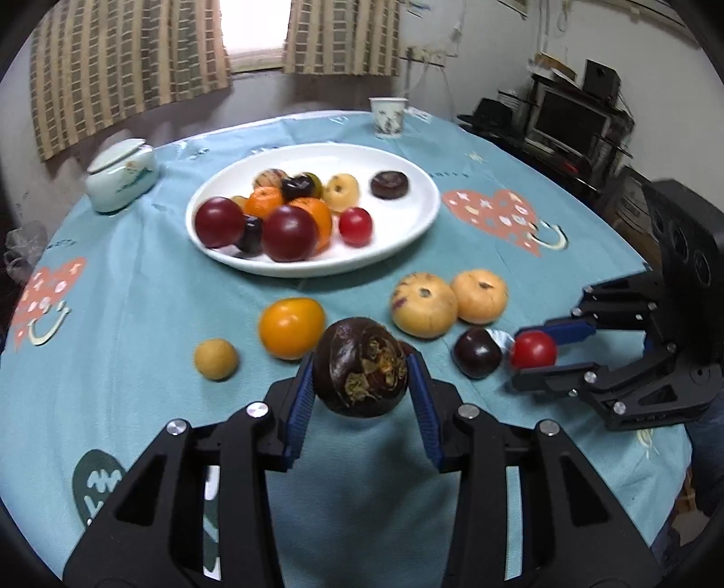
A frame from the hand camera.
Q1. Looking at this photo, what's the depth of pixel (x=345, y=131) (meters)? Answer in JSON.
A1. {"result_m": 0.489}

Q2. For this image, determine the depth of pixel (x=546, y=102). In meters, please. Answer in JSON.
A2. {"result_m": 1.017}

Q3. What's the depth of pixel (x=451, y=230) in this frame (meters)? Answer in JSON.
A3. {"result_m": 0.273}

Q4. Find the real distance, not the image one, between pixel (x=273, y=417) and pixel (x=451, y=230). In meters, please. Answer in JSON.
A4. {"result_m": 0.250}

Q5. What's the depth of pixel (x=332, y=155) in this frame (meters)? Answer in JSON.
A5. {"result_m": 0.345}

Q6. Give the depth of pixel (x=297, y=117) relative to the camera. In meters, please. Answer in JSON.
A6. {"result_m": 0.560}

